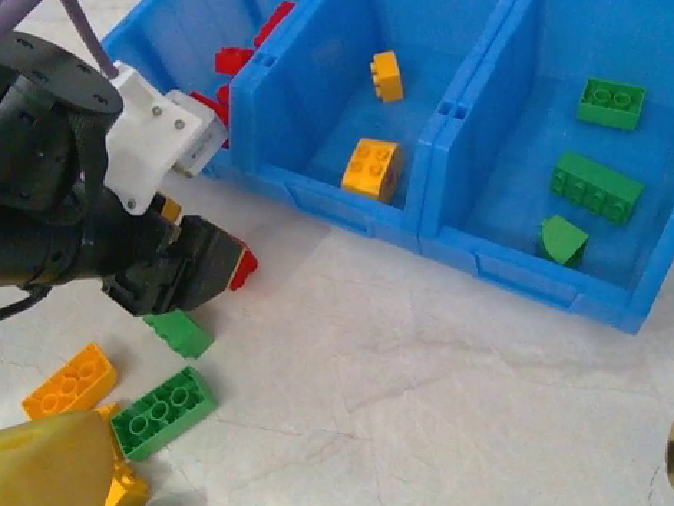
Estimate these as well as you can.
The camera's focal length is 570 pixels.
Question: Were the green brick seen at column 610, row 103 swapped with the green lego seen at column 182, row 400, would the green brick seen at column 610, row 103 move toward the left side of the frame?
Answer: yes

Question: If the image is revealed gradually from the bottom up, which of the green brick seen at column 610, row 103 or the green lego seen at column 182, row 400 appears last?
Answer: the green brick

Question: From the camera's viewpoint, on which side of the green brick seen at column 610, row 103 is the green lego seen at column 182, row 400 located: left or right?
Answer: left

